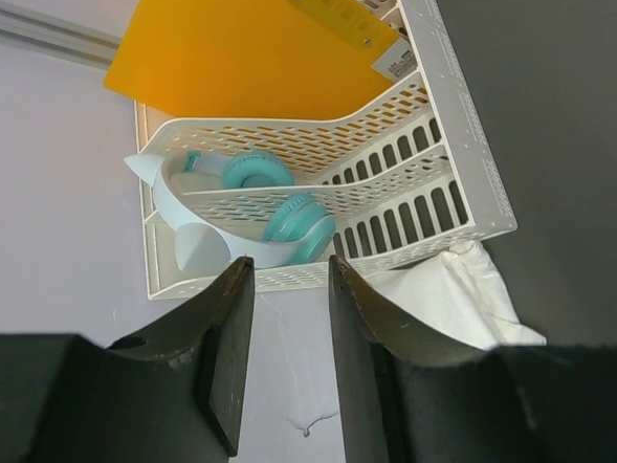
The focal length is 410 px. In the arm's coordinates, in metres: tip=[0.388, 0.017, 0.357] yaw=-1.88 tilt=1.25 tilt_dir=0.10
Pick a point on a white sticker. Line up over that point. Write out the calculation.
White sticker: pixel (397, 62)
Where the gripper would land: (590, 277)
Error right in the image ≈ -0.118 m
Error up in the image ≈ 0.225 m
Image right, in the arm's axes = (cos(yaw), sin(yaw)) = (cos(-1.88), sin(-1.88)) = (-0.304, -0.953)
Image up, in the arm's axes = (-sin(yaw), cos(yaw)) = (0.953, -0.304)
Move = error right × image right + error up × image up = -0.118 × (-0.304, -0.953) + 0.225 × (0.953, -0.304) = (0.250, 0.044) m
Goal = tip + move = (0.388, 0.017) + (0.250, 0.044) = (0.638, 0.061) m
Distance to move = √(0.250² + 0.044²) = 0.254 m
Already lined up (within 0.02 m)? 0.254 ≥ 0.02, so no
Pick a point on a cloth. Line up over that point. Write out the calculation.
Cloth: pixel (455, 290)
Where the gripper would land: (590, 277)
Error right in the image ≈ -0.104 m
Error up in the image ≈ -0.011 m
Image right, in the arm's axes = (cos(yaw), sin(yaw)) = (cos(-1.88), sin(-1.88)) = (-0.304, -0.953)
Image up, in the arm's axes = (-sin(yaw), cos(yaw)) = (0.953, -0.304)
Move = error right × image right + error up × image up = -0.104 × (-0.304, -0.953) + (-0.011) × (0.953, -0.304) = (0.021, 0.102) m
Goal = tip + move = (0.388, 0.017) + (0.021, 0.102) = (0.409, 0.119) m
Distance to move = √(0.021² + 0.102²) = 0.104 m
Already lined up (within 0.02 m)? 0.104 ≥ 0.02, so no
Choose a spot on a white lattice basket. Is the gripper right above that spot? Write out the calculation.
White lattice basket: pixel (403, 172)
Where the gripper would land: (590, 277)
Error right in the image ≈ -0.133 m
Error up in the image ≈ 0.112 m
Image right, in the arm's axes = (cos(yaw), sin(yaw)) = (cos(-1.88), sin(-1.88)) = (-0.304, -0.953)
Image up, in the arm's axes = (-sin(yaw), cos(yaw)) = (0.953, -0.304)
Move = error right × image right + error up × image up = -0.133 × (-0.304, -0.953) + 0.112 × (0.953, -0.304) = (0.147, 0.093) m
Goal = tip + move = (0.388, 0.017) + (0.147, 0.093) = (0.535, 0.110) m
Distance to move = √(0.147² + 0.093²) = 0.174 m
Lined up (within 0.02 m)? 0.174 ≥ 0.02, so no
